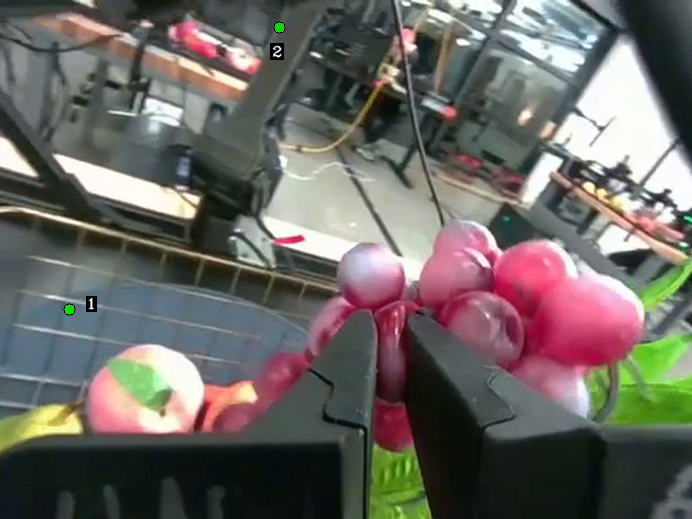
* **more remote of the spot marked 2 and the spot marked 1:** spot marked 2
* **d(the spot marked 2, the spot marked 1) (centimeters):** 34.9
